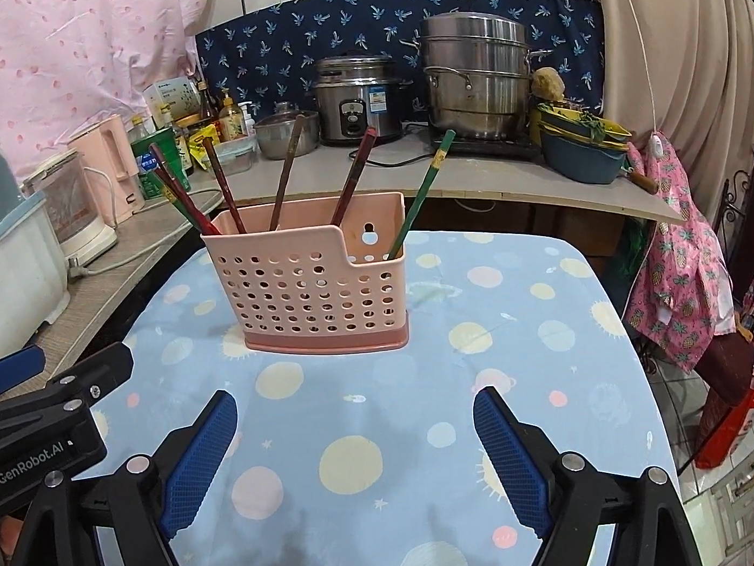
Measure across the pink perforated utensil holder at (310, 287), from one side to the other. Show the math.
Actual size ≈ 16.0 cm
Opposite edges: (301, 200), (312, 353)
Size in pixels = √((312 - 301)² + (353 - 200)²) = 153 px
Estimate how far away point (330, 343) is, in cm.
35.0
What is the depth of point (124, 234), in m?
0.56
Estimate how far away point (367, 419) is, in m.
0.29
